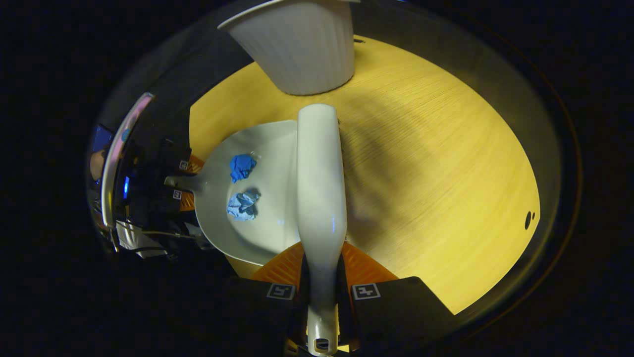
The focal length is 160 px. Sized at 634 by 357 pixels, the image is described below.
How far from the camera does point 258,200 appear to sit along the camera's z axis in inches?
8.56

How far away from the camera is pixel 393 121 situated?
197 millimetres

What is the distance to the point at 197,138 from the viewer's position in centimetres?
28.3

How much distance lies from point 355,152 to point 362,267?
0.519 feet

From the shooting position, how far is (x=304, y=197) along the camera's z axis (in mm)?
97

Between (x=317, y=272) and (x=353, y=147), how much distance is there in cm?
17.3

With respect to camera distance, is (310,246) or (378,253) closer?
(310,246)

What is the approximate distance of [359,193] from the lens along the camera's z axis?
196mm

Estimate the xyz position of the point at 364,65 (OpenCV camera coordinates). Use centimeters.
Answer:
(9.3, -26.5, 22.5)

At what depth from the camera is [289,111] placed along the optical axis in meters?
0.236

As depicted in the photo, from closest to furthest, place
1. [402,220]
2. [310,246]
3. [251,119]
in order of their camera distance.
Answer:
[310,246], [402,220], [251,119]

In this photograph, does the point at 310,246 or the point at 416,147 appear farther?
the point at 416,147

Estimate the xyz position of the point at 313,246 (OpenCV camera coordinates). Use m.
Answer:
(-0.003, 0.045, 0.092)

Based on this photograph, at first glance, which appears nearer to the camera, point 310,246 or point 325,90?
point 310,246

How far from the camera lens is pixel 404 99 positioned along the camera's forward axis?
0.196 m

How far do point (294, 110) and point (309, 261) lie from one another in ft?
0.791

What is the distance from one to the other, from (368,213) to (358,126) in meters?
0.136

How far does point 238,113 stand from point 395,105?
0.945ft

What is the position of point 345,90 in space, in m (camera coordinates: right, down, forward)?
(0.046, -0.176, 0.223)

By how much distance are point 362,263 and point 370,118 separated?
208 millimetres

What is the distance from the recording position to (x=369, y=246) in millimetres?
184

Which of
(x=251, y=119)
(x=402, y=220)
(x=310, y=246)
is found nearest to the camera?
(x=310, y=246)

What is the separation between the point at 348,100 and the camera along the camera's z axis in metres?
0.218
